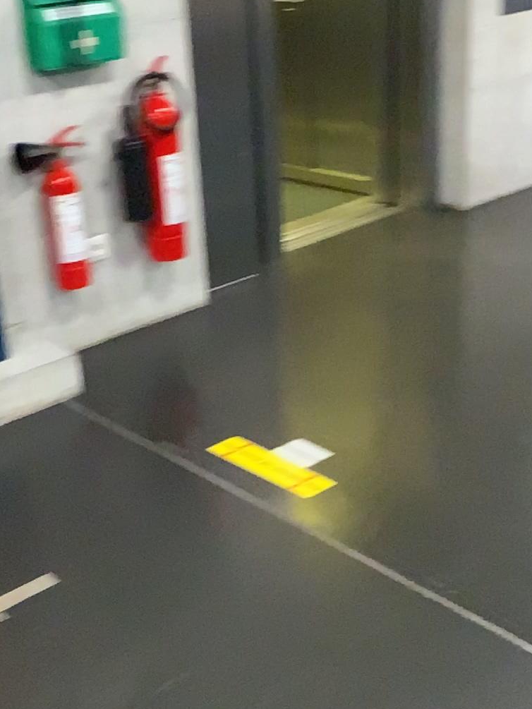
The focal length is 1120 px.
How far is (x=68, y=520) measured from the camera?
9.32ft

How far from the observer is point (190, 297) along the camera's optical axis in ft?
13.9

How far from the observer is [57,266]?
3.79 meters

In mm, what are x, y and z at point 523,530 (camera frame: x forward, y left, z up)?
(2685, -610, -417)

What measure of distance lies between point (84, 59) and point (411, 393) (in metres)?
1.50

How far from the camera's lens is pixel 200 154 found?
4180mm

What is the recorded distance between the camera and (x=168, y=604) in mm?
2488

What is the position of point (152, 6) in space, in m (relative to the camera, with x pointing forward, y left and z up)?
(3.80, 0.39, 1.19)

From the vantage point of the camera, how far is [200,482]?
297 cm

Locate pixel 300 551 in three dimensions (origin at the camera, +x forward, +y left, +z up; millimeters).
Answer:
(2649, -82, -463)

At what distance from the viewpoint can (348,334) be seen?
12.7 ft

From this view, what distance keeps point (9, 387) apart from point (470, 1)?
277cm

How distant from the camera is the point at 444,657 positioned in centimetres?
228

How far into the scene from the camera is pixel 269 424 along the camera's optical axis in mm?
3264
